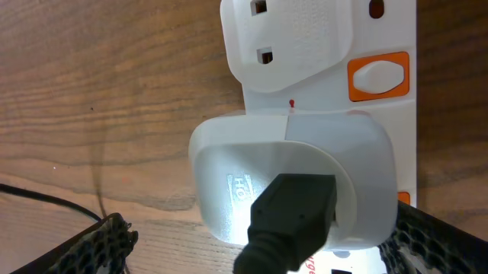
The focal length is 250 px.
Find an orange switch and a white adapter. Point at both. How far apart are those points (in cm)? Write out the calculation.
Orange switch: pixel (379, 76), depth ≈ 8.7 cm
White adapter: pixel (320, 156), depth ≈ 6.8 cm
Gap in the image plane ≈ 3.8 cm
Depth gap = 8.7 − 6.8 = 1.9 cm
Straight-line distance = √(gap in the image plane² + depth gap²) = √(3.8² + 1.9²) = 4.2 cm
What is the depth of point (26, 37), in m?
0.18
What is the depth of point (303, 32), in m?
0.09
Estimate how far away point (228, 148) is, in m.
0.08
